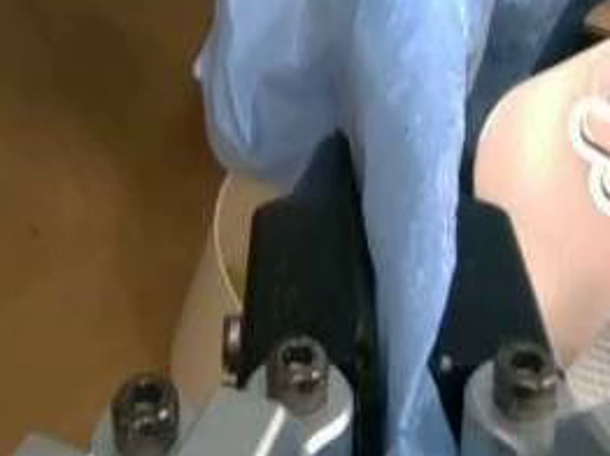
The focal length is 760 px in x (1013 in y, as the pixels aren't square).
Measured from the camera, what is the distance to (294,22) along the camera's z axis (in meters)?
0.146

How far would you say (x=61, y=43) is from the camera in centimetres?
113.0

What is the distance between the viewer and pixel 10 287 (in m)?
0.936

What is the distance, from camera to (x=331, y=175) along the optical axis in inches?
5.11

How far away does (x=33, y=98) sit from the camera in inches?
41.98

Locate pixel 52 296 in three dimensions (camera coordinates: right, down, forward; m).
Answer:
(-0.318, 0.064, 0.953)

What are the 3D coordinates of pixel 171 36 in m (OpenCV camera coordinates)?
(-0.220, -0.239, 1.237)

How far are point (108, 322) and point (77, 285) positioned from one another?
0.179 feet

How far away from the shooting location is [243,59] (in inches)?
5.75

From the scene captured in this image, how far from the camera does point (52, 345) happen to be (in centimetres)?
92.8

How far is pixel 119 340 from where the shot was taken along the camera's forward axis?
0.967 m

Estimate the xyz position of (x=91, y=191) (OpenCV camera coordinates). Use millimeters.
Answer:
(-295, -39, 1045)

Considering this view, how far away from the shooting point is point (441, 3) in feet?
0.347
